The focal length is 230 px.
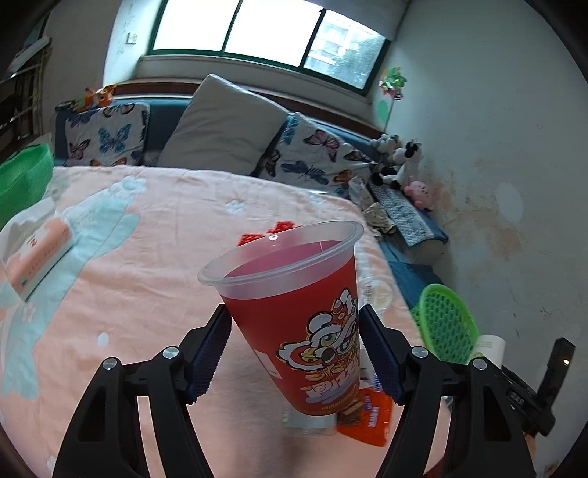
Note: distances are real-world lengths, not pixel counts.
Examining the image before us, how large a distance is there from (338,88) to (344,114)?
0.34 m

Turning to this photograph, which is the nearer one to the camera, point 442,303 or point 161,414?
point 161,414

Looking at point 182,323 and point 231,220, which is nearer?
point 182,323

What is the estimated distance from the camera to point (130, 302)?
9.63 inches

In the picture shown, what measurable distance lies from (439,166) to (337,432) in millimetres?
1412

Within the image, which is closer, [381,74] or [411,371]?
[411,371]

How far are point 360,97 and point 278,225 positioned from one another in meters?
1.96

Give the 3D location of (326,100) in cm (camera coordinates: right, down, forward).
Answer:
(29.2, -128.9, 163.1)

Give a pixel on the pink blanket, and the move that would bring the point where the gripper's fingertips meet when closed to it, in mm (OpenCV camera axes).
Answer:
(147, 257), offset (-228, -23, 172)

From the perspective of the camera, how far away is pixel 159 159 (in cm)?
97.1

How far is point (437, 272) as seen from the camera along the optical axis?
42.92 inches

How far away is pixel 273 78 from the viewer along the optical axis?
143.3 centimetres

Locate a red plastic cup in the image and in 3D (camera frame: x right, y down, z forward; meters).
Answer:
[298,313], at (0.002, 0.025, 0.089)

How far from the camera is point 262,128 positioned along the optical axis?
103.1cm

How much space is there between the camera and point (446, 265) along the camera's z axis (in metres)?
1.04

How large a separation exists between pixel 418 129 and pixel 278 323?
5.401 ft

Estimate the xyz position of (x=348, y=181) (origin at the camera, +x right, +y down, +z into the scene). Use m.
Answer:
(0.312, -0.387, 1.206)

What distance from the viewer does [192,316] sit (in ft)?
0.88

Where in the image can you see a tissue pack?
(37, 254)

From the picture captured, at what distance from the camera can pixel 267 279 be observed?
0.09m
